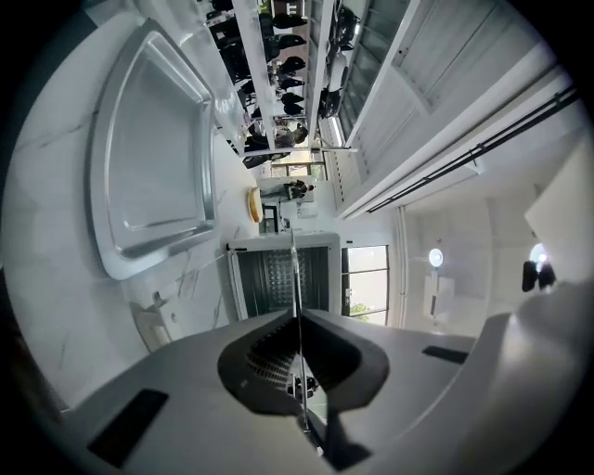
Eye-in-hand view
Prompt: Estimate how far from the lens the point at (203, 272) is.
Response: Depth: 234 mm.

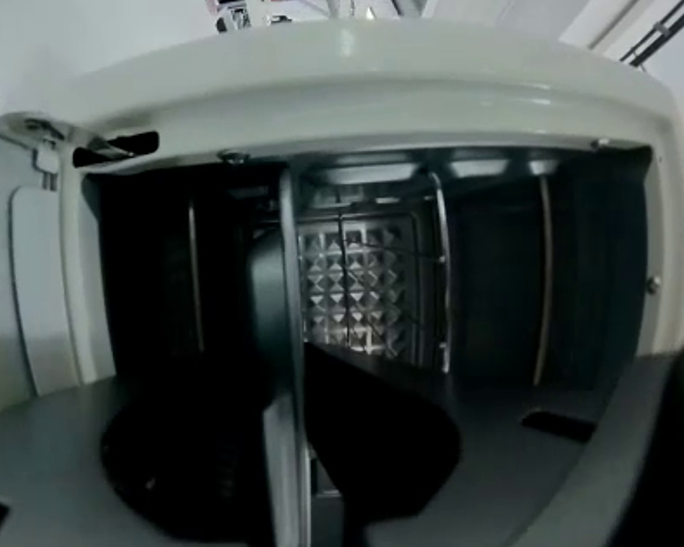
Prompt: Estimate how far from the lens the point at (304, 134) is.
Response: Depth: 64 mm.

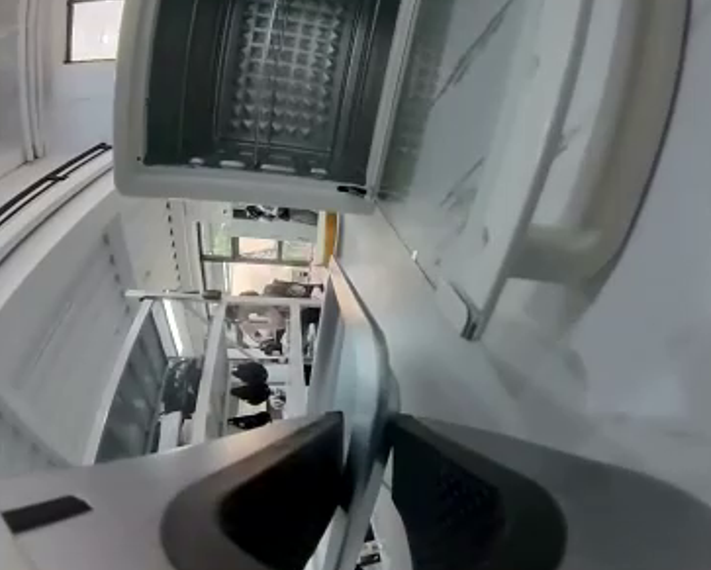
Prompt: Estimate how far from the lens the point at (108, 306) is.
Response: Depth: 2724 mm.

